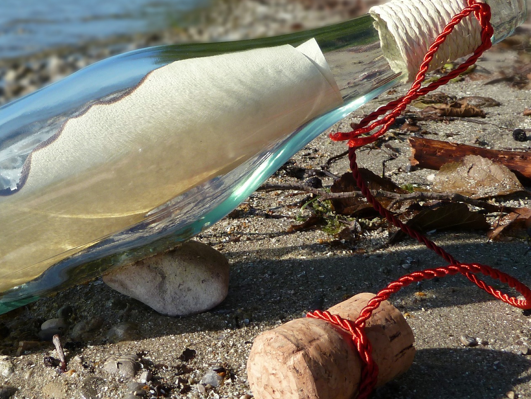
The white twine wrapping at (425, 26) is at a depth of 11.4 inches.
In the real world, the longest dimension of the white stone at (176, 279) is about 1.8 inches.
